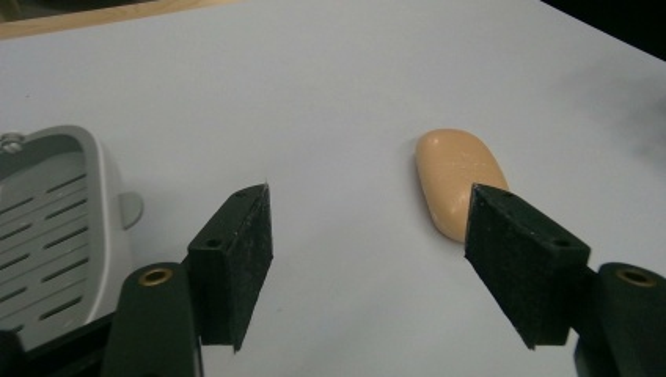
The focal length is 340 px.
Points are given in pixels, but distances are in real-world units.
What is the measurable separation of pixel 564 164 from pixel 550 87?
0.11m

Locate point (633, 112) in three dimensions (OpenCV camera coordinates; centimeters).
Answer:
(29.2, -7.4, 32.9)

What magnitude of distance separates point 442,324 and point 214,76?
10.22 inches

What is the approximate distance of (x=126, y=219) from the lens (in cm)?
14.7

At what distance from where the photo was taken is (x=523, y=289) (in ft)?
0.25

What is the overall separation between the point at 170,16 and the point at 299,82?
0.543 feet

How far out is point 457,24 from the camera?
1.329ft

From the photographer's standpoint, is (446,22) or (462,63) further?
(446,22)

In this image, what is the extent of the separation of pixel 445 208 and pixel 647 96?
311 mm

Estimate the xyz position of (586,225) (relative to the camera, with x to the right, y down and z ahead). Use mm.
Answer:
(177, 26, 236)

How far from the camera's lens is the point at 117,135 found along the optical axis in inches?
9.47

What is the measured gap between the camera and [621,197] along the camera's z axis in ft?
0.84

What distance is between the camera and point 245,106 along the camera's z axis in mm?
275

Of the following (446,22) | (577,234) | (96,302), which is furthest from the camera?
(446,22)

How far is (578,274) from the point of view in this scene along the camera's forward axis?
6.7cm

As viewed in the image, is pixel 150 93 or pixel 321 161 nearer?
pixel 321 161

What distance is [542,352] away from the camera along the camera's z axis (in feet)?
0.59

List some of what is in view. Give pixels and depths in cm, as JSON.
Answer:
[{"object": "dish", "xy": [55, 228], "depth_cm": 15.5}, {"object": "soap", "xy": [459, 179], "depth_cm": 21.5}]
